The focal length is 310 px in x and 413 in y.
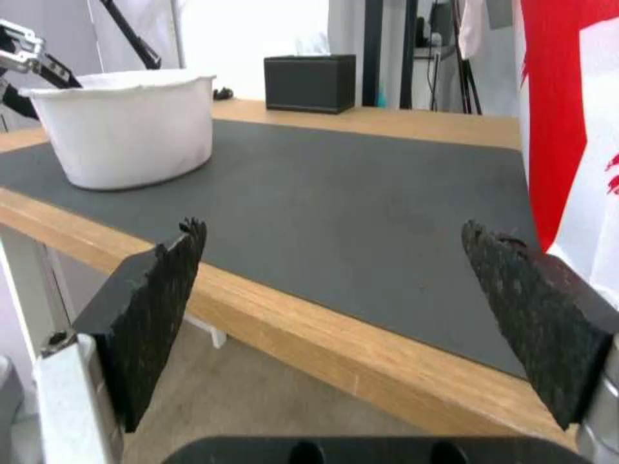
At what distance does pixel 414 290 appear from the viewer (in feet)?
0.84

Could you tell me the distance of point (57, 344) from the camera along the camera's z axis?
0.238ft

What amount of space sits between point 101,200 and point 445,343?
0.44 m

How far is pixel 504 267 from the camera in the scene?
0.11 meters

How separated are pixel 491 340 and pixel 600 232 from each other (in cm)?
7.9

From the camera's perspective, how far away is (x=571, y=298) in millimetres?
82

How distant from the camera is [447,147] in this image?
0.55 metres

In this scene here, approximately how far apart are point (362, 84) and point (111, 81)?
0.70 m

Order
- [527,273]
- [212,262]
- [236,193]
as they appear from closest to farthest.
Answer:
[527,273]
[212,262]
[236,193]

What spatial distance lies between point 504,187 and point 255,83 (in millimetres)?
777

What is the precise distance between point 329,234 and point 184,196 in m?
0.21

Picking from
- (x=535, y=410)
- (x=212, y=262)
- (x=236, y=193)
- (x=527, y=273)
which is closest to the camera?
(x=527, y=273)

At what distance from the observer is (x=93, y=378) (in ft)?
0.23

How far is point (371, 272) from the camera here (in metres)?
0.28

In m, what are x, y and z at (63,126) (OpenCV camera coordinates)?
(-0.304, -0.095, 0.388)

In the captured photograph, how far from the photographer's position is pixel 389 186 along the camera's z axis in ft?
1.37

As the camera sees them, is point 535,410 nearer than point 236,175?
Yes

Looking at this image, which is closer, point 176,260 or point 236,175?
point 176,260

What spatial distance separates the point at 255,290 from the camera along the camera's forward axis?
265 millimetres

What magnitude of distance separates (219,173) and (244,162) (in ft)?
0.16

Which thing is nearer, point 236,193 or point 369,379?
point 369,379

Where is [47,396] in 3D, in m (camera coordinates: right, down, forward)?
(-0.053, 0.025, 0.063)

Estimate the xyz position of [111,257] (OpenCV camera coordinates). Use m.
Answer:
(-0.200, 0.022, 0.318)
